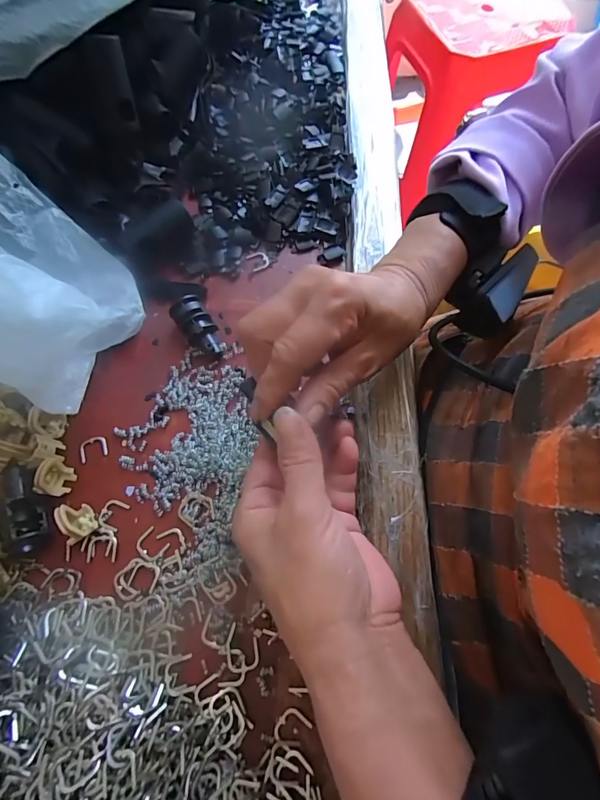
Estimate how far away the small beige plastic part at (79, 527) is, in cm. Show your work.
Edges: (61, 504), (82, 539)
Real span ≈ 2.6 cm
Span in the image = √((82 - 61)² + (539 - 504)²) = 41 px
Focal length ≈ 400 px
Distance = focal length × real span / span in the image = 400 × 2.6 / 41 = 25.4 cm
